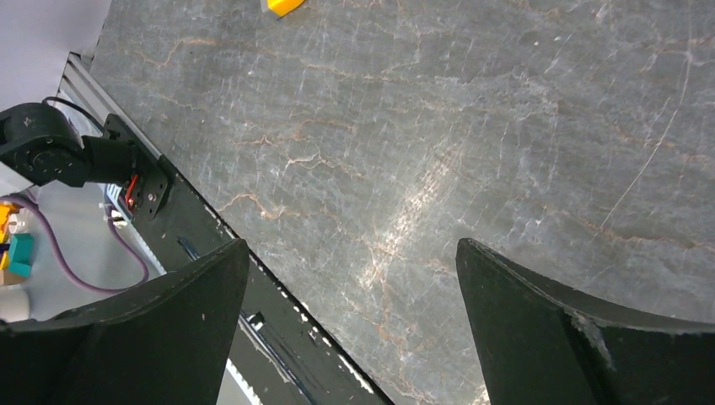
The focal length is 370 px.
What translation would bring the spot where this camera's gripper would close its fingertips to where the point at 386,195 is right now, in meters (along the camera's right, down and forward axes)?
(0.029, -0.024, 0.172)

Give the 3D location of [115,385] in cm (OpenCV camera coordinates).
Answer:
(-4.5, 3.4, 6.7)

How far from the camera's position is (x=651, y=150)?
0.23 meters

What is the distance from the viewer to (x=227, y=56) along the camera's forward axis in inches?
17.21

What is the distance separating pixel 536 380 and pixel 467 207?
0.688 feet

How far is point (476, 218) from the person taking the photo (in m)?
0.28

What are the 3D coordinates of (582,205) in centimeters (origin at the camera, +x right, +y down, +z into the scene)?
(15.3, 0.1, 24.5)

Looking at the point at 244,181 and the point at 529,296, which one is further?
the point at 244,181

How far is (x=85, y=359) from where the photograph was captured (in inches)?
2.34

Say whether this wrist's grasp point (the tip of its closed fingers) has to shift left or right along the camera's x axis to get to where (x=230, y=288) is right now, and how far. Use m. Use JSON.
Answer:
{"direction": "left", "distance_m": 0.042}

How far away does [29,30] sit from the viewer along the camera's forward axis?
0.60 metres

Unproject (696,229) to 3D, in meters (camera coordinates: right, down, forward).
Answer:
(0.203, 0.016, 0.215)

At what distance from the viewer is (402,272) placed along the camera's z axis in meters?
0.31

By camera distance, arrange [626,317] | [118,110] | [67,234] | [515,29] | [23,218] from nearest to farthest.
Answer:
[626,317] < [515,29] < [118,110] < [67,234] < [23,218]

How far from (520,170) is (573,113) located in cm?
5.1

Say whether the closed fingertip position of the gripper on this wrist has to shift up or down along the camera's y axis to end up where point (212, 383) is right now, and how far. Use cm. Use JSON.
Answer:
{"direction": "down", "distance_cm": 3.9}

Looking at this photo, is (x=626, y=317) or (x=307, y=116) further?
(x=307, y=116)

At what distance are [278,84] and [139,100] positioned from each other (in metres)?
0.28

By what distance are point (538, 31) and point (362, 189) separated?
0.18 m

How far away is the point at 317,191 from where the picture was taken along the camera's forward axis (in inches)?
14.19

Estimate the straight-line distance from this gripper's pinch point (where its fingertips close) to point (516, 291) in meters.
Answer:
0.07

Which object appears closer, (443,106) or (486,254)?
(486,254)

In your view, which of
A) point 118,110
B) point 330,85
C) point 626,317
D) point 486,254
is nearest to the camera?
point 626,317

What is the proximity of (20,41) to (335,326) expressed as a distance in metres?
0.71

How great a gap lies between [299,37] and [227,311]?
33.1 centimetres

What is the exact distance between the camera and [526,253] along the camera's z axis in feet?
0.86

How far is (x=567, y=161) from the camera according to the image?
0.25 metres
